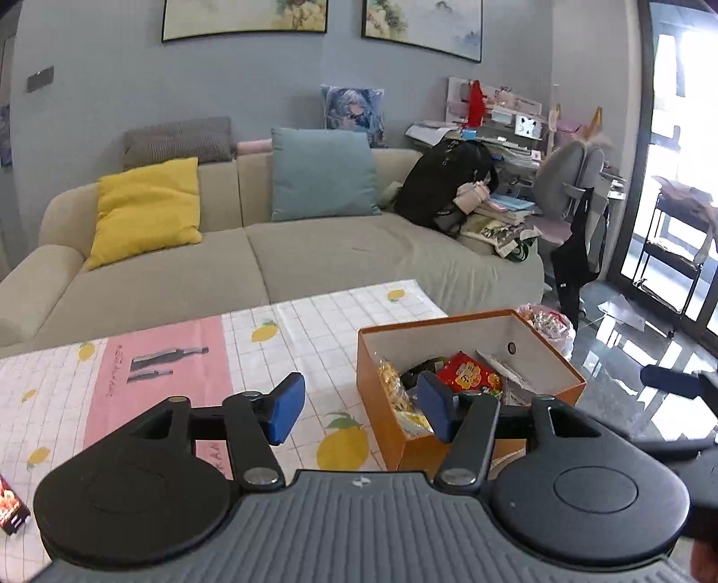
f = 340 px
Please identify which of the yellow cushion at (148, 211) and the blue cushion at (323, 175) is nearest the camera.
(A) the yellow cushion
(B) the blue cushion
A
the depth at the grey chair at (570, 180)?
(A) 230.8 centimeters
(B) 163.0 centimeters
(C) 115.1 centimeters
C
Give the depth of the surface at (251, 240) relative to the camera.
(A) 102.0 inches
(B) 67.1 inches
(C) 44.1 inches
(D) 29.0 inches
C
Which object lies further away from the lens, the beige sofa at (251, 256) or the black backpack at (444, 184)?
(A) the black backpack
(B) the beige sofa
A
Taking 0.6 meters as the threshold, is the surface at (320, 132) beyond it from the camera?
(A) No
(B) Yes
B
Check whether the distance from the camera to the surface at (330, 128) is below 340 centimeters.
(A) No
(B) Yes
B
